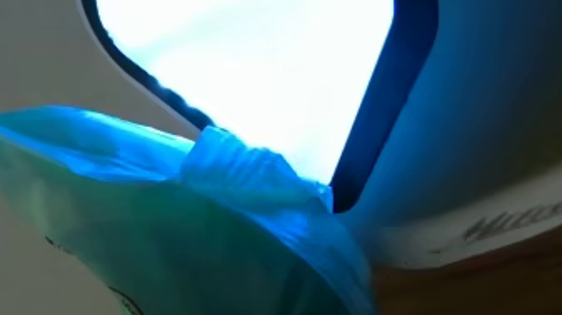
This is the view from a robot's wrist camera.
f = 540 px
Out of the spot at pixel x=77, y=302 and the spot at pixel x=4, y=245, the one further from the camera is the spot at pixel x=77, y=302.
Looking through the camera, the spot at pixel x=182, y=217 is about 7.8 cm away.
Between the spot at pixel x=556, y=314 and the spot at pixel x=377, y=225, the one that comes first in depth is the spot at pixel x=377, y=225.
The spot at pixel x=197, y=242 and the spot at pixel x=339, y=307 sit about 2.2 cm from each other.
The distance between the camera and the spot at pixel x=339, y=307 comes out to 7.5 cm.
